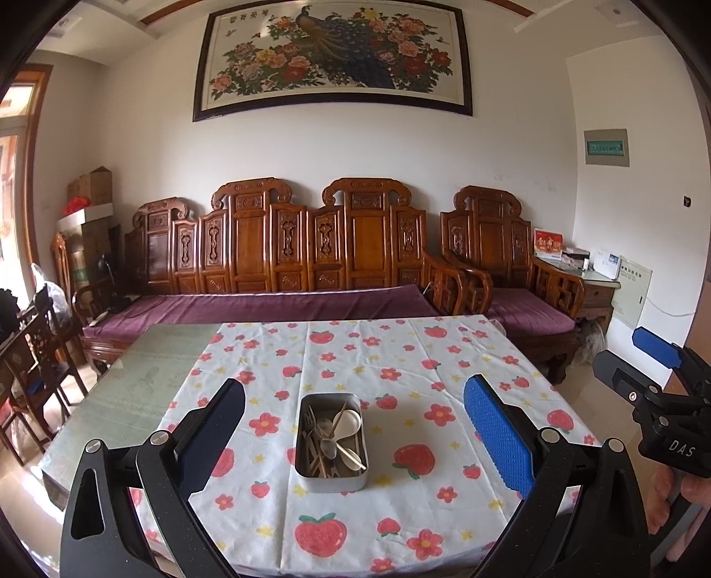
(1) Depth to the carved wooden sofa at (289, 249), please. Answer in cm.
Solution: Approx. 154.7 cm.
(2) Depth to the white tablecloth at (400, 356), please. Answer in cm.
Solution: Approx. 77.4 cm.
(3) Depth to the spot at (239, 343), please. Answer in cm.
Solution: Approx. 82.8 cm.
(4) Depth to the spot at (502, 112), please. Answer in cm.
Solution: Approx. 134.3 cm.
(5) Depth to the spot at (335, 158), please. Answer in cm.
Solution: Approx. 146.2 cm.
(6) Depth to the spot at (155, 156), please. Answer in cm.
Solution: Approx. 131.4 cm.
